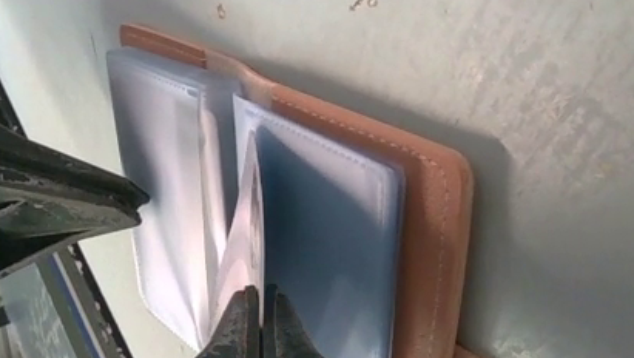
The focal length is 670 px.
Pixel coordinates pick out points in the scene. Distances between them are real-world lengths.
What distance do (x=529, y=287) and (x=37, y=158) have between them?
5.99 inches

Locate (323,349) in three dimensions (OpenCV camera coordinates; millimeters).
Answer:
(1, 41, 157)

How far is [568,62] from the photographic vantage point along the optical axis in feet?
0.325

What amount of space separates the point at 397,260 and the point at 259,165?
0.150ft

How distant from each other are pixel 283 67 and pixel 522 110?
0.224 feet

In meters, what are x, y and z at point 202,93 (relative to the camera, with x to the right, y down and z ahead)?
(-0.029, -0.022, 0.170)

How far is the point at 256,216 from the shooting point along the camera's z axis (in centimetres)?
15.6

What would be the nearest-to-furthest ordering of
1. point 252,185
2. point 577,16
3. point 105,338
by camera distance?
point 577,16, point 252,185, point 105,338

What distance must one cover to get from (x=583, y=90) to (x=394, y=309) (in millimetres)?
59

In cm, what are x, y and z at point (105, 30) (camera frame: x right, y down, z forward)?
(-8.2, -5.7, 25.6)

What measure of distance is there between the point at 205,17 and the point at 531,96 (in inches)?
4.20

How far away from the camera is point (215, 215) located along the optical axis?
0.595 feet

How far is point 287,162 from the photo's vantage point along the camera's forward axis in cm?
15.2

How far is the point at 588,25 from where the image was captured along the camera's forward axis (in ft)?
0.313

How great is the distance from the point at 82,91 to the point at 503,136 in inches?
9.38

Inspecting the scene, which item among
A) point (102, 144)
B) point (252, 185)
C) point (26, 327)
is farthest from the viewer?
point (26, 327)

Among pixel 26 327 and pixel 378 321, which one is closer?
pixel 378 321

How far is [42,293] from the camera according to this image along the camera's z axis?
1.789 feet

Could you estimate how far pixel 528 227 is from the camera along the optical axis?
0.112 meters

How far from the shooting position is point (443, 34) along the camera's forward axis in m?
0.117

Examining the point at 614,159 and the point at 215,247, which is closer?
the point at 614,159

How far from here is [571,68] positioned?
9.9 centimetres

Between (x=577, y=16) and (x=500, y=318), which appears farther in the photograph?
(x=500, y=318)
